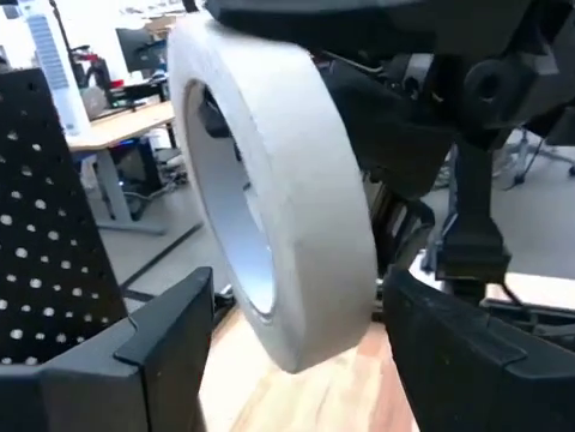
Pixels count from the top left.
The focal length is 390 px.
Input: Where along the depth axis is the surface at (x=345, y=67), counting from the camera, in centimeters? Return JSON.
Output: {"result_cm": 13.4}
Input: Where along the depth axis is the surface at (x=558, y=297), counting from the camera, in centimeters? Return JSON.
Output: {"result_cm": 60.5}
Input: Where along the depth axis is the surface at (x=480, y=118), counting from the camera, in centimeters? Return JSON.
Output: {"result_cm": 13.5}
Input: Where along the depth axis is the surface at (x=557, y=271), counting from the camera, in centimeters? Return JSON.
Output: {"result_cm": 202.1}
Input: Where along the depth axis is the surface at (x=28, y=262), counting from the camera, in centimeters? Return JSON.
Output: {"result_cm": 25.6}
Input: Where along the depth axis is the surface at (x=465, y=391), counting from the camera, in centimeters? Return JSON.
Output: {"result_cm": 7.0}
